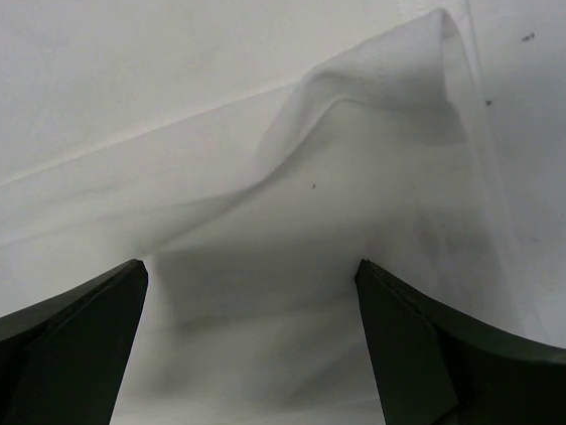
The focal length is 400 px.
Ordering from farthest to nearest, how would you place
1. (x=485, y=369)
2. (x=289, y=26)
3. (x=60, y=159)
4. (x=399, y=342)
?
(x=60, y=159) > (x=289, y=26) > (x=399, y=342) > (x=485, y=369)

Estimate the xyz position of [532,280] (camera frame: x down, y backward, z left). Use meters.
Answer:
(0.025, -0.144, -0.090)

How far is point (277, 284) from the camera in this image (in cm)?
15.5

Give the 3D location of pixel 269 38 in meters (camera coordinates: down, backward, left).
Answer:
(-0.058, -0.133, 0.005)

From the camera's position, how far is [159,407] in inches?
7.02

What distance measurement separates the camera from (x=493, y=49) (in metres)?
0.13

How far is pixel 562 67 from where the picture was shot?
126 mm

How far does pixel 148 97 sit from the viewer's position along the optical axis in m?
0.14

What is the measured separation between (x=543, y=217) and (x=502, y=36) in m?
0.06

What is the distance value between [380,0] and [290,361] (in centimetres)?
13.7

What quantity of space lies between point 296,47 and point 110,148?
0.257 ft

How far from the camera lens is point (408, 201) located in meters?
0.14

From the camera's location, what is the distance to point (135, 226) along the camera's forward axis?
0.511 ft

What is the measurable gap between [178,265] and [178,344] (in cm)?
3.8

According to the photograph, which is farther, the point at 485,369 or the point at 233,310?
the point at 233,310

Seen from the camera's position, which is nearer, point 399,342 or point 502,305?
point 399,342

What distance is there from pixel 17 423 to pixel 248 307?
0.10 metres

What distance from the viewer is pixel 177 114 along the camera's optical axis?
5.61 inches

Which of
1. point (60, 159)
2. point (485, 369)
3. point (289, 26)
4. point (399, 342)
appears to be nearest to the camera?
point (485, 369)

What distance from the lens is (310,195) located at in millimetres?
145

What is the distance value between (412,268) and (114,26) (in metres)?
0.14

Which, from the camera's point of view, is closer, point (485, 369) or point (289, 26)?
point (485, 369)

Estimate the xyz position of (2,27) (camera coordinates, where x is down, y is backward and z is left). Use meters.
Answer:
(-0.067, -0.141, 0.102)
